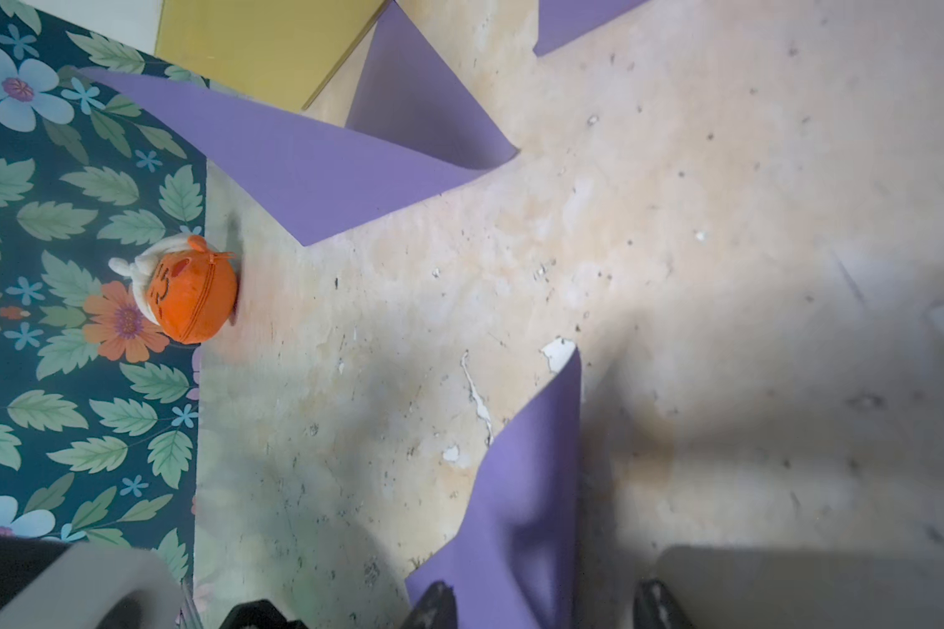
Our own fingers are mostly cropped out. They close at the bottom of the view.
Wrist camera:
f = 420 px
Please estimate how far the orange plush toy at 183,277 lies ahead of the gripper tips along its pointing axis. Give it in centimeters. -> ~30.7 cm
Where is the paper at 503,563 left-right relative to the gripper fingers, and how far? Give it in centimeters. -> left by 0.8 cm
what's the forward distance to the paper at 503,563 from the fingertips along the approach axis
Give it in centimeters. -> ~1.9 cm
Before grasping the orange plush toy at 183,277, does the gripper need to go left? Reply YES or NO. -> YES
